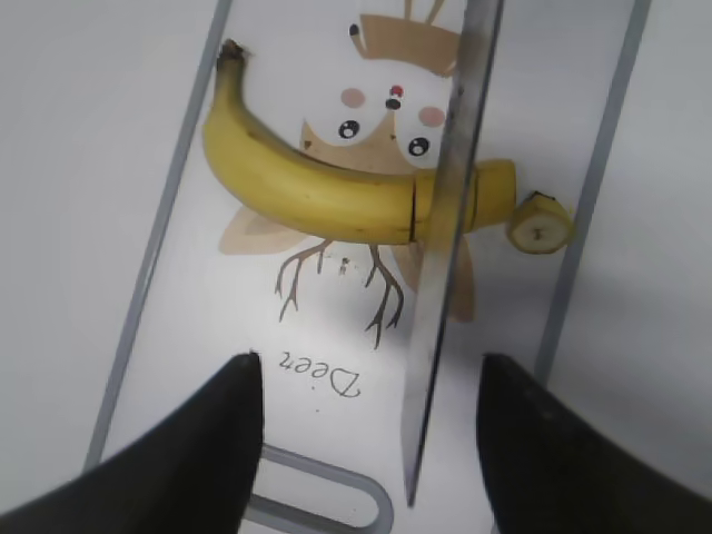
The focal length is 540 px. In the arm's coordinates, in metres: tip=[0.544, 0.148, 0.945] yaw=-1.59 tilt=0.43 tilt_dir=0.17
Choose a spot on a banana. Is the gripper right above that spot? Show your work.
Banana: pixel (312, 188)
Going straight down, the gripper lands at: (391, 332)
Error right in the image ≈ -0.034 m
Error up in the image ≈ 0.067 m
Image right, in the arm's axes = (cos(yaw), sin(yaw)) = (cos(-1.59), sin(-1.59)) = (-0.019, -1.000)
Image up, in the arm's axes = (-sin(yaw), cos(yaw)) = (1.000, -0.019)
Move = error right × image right + error up × image up = -0.034 × (-0.019, -1.000) + 0.067 × (1.000, -0.019) = (0.068, 0.033) m
Goal = tip + move = (0.544, 0.148) + (0.068, 0.033) = (0.612, 0.181) m
Length of the move = √(0.068² + 0.033²) = 0.076 m
Lined up (within 0.02 m)? 0.076 ≥ 0.02, so no
